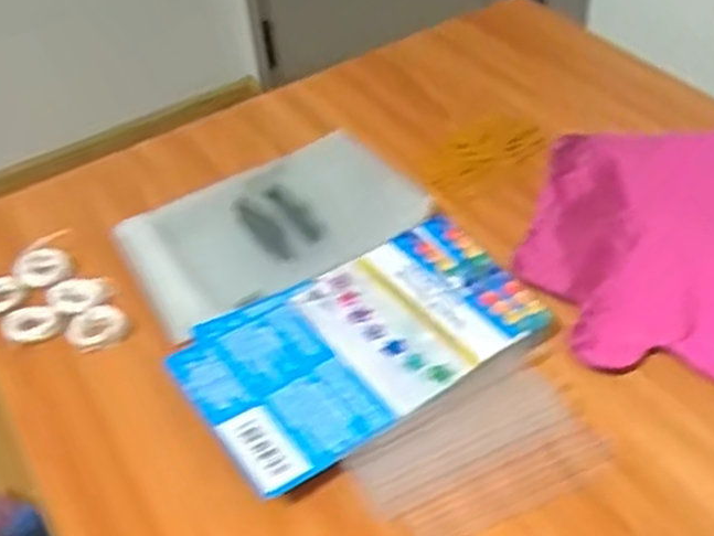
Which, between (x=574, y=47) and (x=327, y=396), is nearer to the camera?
(x=327, y=396)

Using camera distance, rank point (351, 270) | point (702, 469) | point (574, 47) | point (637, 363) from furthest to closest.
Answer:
point (574, 47), point (351, 270), point (637, 363), point (702, 469)

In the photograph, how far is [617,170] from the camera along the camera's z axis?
60.3 cm

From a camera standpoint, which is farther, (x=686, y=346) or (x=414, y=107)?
(x=414, y=107)

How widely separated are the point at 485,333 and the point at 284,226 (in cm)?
17.2

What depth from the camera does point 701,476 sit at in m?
0.431

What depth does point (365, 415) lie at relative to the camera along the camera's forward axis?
0.460 m

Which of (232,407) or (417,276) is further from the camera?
(417,276)

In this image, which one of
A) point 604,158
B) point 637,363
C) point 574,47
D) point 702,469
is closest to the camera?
point 702,469

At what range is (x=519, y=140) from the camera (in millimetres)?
636

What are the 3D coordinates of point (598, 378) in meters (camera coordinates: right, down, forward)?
(0.137, 0.063, 0.479)

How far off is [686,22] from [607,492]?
817mm

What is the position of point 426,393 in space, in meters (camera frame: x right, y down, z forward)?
(0.038, 0.069, 0.468)

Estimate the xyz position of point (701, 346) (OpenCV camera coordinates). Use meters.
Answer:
(0.199, 0.046, 0.487)

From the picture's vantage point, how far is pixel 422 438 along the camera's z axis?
447 millimetres

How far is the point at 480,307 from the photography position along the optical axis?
0.507m

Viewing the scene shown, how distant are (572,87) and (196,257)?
0.379 metres

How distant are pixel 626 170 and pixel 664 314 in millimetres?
139

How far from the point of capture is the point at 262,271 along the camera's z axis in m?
0.568

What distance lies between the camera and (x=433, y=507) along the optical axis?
427mm

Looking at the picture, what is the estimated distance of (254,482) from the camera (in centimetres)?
43.3

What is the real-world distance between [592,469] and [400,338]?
0.128m
